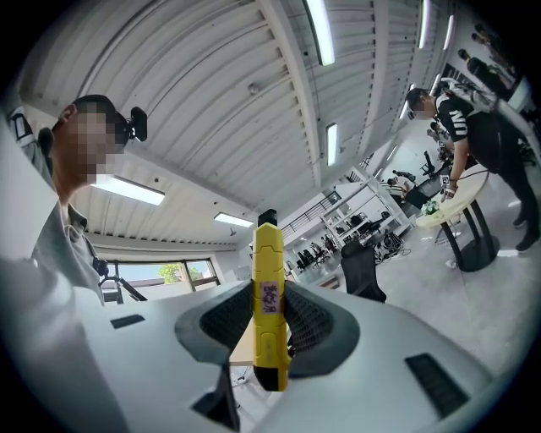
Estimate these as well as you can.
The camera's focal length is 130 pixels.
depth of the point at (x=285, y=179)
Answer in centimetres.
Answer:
Somewhere near 316.0 centimetres.
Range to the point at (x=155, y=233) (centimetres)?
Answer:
The depth is 228.5 centimetres.
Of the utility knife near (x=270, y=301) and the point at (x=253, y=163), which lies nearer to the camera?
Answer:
The utility knife near (x=270, y=301), by the look of it.
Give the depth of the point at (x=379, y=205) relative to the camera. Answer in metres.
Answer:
Depth: 5.246 metres.
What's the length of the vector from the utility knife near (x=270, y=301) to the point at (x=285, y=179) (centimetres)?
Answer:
About 328.1 centimetres, straight-line.
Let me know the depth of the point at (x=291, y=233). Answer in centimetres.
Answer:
Depth: 735.8 centimetres.
